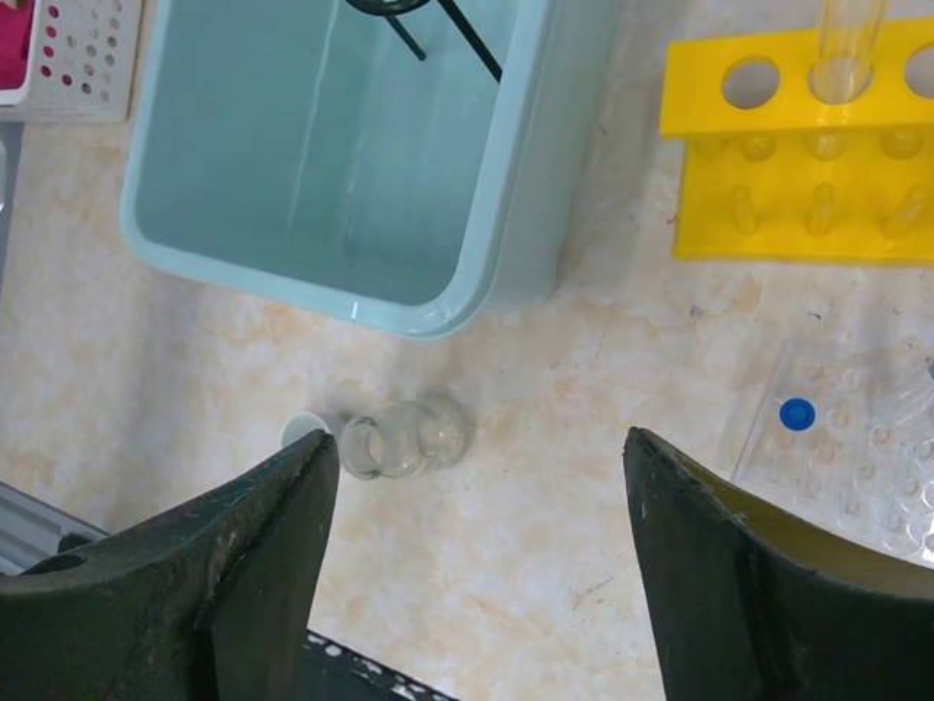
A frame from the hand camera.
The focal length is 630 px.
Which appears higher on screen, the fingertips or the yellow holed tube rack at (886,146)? the yellow holed tube rack at (886,146)
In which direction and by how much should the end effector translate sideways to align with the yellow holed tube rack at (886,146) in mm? right by 189 mm
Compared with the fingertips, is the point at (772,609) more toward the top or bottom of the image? bottom
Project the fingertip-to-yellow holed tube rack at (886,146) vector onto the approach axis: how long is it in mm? around 186 mm
